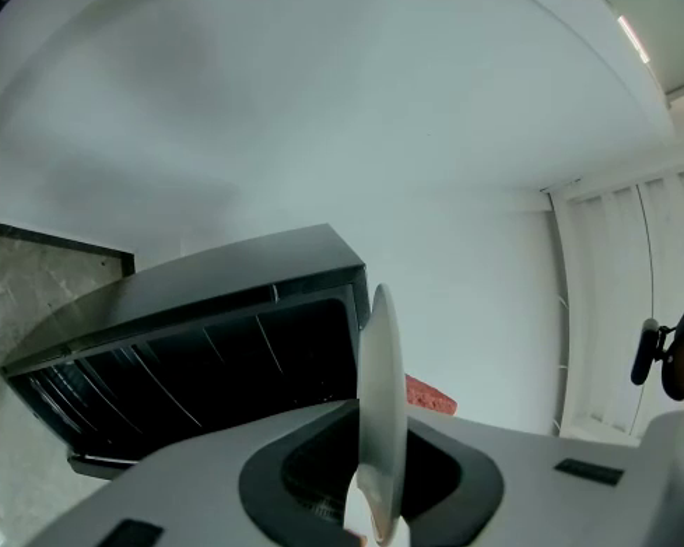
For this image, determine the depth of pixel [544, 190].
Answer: about 1088 mm
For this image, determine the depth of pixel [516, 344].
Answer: about 1064 mm
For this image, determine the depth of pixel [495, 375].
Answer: about 1039 mm
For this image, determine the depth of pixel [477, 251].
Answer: about 1063 mm
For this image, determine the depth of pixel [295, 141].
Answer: about 519 mm
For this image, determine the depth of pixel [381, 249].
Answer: about 1010 mm
